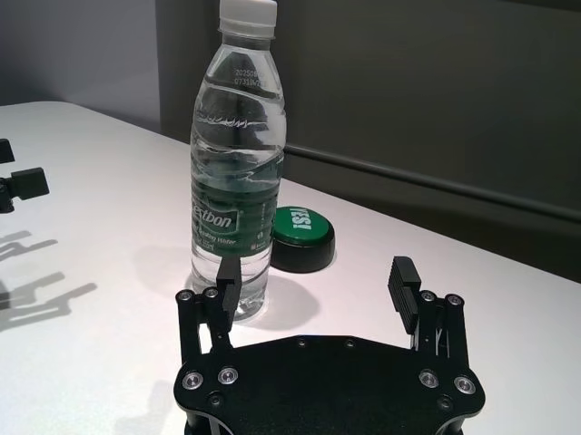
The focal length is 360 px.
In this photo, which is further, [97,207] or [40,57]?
[40,57]

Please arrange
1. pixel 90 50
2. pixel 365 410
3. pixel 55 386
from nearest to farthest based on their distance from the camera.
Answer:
pixel 365 410 → pixel 55 386 → pixel 90 50

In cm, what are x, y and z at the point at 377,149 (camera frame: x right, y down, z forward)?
(22.4, -19.2, 94.6)

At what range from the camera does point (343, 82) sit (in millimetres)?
887

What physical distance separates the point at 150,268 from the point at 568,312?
42.4cm

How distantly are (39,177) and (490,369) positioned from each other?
1.214 feet

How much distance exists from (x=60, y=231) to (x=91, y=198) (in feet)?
0.237

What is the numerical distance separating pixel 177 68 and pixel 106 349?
0.572 m

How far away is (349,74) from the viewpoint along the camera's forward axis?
0.874 meters

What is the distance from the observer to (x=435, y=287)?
0.372 meters

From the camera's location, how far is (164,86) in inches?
25.54

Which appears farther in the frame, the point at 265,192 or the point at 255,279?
the point at 255,279

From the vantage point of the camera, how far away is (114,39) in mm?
601

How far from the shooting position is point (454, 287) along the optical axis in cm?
37.6

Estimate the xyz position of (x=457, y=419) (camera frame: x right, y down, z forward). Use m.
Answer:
(0.044, 0.053, 0.095)

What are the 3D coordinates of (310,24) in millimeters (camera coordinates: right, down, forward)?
(42, -472, 849)

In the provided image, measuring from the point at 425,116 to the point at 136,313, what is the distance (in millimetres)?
803

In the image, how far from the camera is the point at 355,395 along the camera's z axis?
98 mm

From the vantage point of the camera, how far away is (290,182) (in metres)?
0.537

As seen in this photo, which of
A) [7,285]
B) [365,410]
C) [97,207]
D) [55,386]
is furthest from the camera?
[97,207]

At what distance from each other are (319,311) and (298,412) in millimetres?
229

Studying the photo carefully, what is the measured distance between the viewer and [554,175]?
839mm

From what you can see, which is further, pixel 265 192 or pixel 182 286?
pixel 182 286
